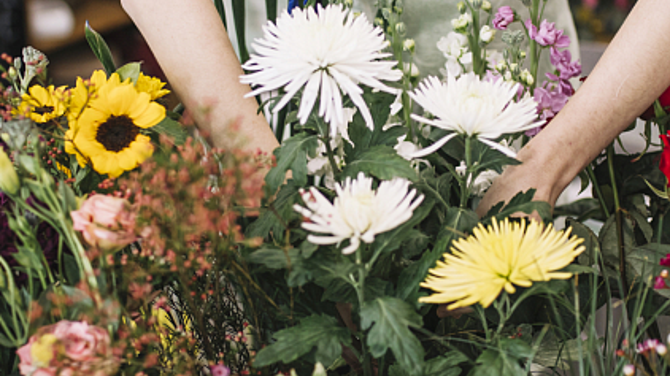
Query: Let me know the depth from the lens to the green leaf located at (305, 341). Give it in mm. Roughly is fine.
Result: 696 millimeters.
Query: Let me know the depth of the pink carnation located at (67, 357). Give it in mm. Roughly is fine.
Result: 635 millimeters.
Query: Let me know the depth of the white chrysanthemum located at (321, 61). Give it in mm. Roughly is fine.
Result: 703 millimeters.
